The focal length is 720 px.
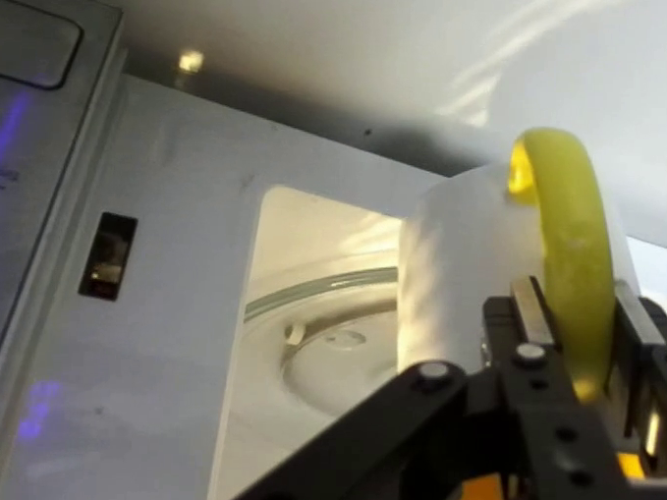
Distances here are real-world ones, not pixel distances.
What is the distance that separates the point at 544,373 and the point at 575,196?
5.3cm

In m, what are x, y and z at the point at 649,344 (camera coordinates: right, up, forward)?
(0.060, -0.018, 0.129)

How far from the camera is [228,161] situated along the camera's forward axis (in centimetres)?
24.4

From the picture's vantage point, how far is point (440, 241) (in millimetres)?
196

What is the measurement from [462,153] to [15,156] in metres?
0.167

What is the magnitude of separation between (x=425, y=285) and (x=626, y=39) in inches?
4.66

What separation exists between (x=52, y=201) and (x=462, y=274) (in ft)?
0.331

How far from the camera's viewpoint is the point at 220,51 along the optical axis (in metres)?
0.255

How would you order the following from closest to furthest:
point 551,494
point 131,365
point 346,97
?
1. point 551,494
2. point 131,365
3. point 346,97

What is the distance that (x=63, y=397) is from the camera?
0.621ft

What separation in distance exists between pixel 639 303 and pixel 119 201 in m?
0.149

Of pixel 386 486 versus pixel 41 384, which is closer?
pixel 386 486

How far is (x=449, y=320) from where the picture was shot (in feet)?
0.595

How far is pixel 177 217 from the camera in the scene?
0.742ft

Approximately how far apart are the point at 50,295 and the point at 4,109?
47mm

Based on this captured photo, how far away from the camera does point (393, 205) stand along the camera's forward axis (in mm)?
262

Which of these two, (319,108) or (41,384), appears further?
(319,108)

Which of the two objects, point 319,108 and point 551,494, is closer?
point 551,494

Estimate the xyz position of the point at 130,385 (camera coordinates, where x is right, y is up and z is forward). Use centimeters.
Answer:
(-5.1, -3.5, 19.7)

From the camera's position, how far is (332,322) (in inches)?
13.02

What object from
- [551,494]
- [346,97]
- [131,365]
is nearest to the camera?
[551,494]

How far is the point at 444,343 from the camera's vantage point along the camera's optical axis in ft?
0.590

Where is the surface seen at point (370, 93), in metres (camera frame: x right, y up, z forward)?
(0.014, 0.058, 0.267)
